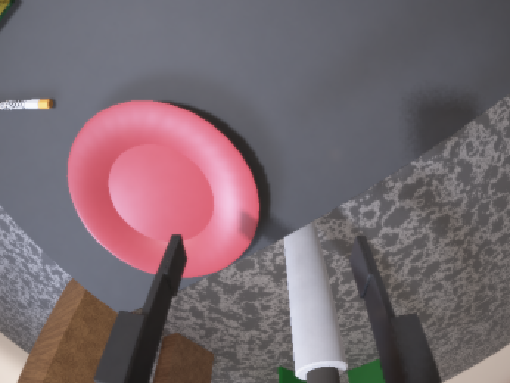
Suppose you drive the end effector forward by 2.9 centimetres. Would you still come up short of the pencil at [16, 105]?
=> yes
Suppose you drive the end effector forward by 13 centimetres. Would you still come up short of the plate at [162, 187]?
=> no
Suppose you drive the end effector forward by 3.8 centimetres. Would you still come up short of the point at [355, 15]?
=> yes
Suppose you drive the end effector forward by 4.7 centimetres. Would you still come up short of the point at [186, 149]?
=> yes
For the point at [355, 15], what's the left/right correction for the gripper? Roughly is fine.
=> 0.06 metres to the right
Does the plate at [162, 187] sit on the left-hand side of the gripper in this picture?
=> yes
